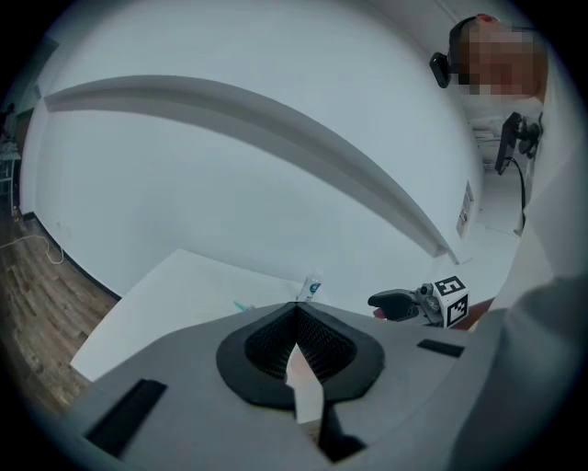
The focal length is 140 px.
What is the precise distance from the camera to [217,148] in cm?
51.1

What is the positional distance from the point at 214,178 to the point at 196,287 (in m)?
0.46

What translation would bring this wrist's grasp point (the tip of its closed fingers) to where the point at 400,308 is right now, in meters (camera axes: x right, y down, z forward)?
(0.226, 0.110, 0.139)

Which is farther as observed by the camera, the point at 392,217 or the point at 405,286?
the point at 405,286

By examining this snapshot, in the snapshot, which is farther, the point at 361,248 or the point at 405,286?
the point at 405,286

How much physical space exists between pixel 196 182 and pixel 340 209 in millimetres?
730

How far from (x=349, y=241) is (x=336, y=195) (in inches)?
11.22

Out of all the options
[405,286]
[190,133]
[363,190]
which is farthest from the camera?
[405,286]

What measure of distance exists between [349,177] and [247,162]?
1.711 ft

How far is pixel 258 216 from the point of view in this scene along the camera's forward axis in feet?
2.10

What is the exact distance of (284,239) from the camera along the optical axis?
70.2cm

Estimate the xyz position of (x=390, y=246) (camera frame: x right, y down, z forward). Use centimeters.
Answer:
(68.3, 7.7, 90.1)

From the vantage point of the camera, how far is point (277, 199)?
2.097ft

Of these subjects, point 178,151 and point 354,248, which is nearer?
point 178,151

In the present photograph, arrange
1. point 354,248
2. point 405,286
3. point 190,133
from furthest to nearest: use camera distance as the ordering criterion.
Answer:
point 405,286 > point 354,248 > point 190,133

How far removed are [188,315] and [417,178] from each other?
119.0 centimetres

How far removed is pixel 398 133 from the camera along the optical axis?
0.52 m

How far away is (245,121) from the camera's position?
0.50 meters

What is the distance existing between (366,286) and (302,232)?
26.75 inches

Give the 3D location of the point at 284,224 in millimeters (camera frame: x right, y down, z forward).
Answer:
(-60, -57, 681)

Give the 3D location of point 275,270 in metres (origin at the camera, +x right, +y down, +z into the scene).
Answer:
(-0.116, 0.188, 0.739)

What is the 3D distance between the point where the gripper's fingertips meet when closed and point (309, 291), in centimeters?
47.9

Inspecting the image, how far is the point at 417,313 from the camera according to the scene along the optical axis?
0.19 m

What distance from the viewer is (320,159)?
2.067ft

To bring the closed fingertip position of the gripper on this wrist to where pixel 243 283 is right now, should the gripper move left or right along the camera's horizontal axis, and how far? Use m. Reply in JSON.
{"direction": "left", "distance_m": 0.232}

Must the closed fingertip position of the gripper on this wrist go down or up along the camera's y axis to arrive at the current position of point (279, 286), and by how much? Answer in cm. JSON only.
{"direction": "down", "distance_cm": 19.1}

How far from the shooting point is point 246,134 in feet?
1.72
